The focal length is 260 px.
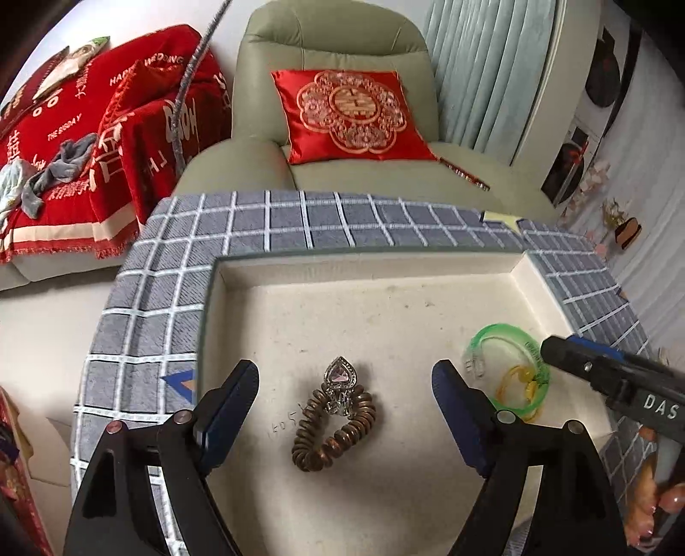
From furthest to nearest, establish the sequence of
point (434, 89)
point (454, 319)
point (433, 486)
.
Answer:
point (434, 89), point (454, 319), point (433, 486)

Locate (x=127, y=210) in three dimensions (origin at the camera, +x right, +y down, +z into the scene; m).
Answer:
(-0.567, -0.214, 0.486)

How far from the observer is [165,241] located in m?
0.217

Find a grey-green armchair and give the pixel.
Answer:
(332, 39)

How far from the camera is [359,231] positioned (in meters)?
0.261

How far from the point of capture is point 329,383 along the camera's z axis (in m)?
0.136

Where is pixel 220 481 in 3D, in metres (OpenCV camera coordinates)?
(-0.064, 0.097, 0.098)

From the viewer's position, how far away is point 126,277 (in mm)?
178

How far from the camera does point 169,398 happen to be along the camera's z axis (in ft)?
0.435

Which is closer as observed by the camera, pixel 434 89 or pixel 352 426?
pixel 352 426

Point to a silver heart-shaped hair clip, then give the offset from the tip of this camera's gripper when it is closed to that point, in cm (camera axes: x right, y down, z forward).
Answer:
(341, 379), offset (-0.2, 1.3, 0.9)

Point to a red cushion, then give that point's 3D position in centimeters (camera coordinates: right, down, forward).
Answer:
[351,116], at (1.5, -46.2, 58.1)

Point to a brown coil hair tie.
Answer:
(332, 432)

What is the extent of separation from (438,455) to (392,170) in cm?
59.5

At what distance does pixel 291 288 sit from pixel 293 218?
99 millimetres

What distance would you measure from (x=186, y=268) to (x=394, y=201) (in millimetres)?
242

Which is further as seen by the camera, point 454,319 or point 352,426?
point 454,319

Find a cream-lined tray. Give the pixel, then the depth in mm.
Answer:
(368,265), 201 mm

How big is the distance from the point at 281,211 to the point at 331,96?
53.7 cm

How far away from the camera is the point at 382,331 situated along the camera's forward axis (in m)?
0.183

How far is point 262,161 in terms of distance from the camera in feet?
1.614

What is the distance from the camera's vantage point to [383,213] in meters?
0.287
